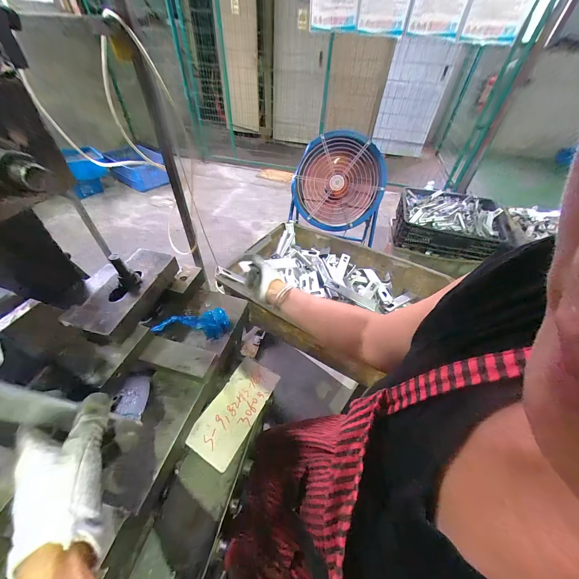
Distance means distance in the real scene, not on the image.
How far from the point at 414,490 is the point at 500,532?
5.4 cm

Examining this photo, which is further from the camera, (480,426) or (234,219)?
(234,219)

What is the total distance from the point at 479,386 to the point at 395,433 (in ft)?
0.26

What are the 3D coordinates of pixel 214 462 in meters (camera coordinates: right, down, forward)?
(-0.134, 0.312, 0.452)

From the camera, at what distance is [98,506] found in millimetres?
206

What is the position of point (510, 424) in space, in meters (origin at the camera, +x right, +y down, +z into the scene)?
(0.119, 0.073, 0.136)

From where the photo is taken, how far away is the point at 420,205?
1585 millimetres

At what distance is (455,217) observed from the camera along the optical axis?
1501 mm

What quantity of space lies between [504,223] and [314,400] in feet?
4.94

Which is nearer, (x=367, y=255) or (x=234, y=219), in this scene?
(x=367, y=255)

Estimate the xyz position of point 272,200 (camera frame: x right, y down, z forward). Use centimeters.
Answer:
(-16.8, -87.8, 249.3)

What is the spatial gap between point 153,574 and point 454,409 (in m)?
0.49

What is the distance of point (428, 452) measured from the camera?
0.555ft

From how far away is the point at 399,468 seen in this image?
0.608ft

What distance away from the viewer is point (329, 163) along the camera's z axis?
120.6cm

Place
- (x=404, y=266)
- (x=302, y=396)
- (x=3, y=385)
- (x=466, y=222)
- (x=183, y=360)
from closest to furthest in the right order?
(x=3, y=385), (x=183, y=360), (x=404, y=266), (x=302, y=396), (x=466, y=222)

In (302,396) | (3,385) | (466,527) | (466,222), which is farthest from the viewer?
(466,222)

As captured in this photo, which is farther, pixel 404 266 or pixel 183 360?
pixel 404 266

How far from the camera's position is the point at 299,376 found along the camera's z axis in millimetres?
1310

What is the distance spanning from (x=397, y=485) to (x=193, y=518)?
0.39m

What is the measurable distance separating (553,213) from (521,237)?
0.29 meters

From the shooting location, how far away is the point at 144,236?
2.04 meters

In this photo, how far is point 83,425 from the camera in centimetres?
23.2
